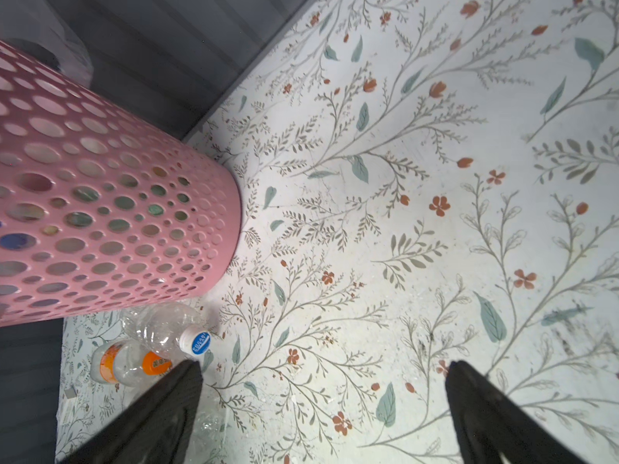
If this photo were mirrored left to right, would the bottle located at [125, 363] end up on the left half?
no
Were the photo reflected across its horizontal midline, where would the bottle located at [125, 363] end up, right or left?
left
